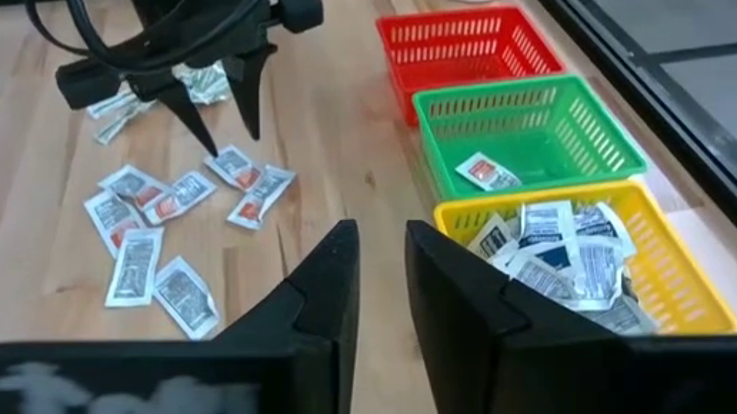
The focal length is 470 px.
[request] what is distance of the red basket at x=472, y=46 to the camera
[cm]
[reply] 51 cm
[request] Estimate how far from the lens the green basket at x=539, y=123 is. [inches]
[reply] 17 in
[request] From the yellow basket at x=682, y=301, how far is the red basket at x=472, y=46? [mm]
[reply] 315 mm
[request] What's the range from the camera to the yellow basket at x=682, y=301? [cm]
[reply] 29 cm
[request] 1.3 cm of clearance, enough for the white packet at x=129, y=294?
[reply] no
